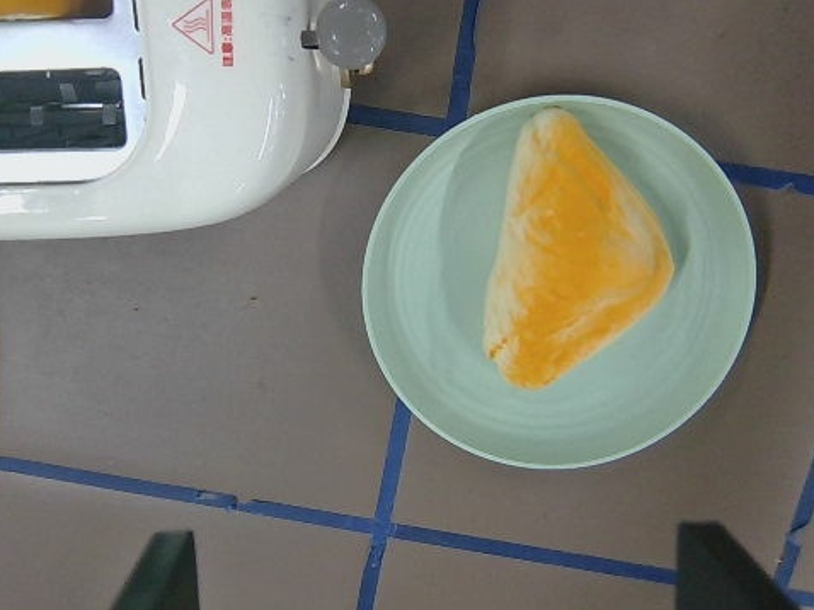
<question>For alignment with the toaster at (167,108), how should the TCP move across and up or down in its own frame? No need to be exact.</question>
<answer>Left 8 cm, up 10 cm.</answer>
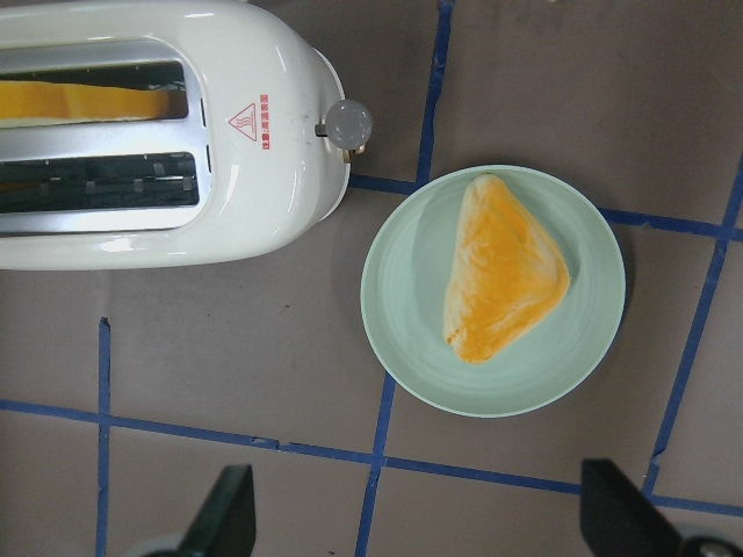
<question>For alignment with the toaster at (223,179), how should the TCP move across and up or down in its own frame? No need to be exact.</question>
<answer>Left 9 cm, up 10 cm.</answer>
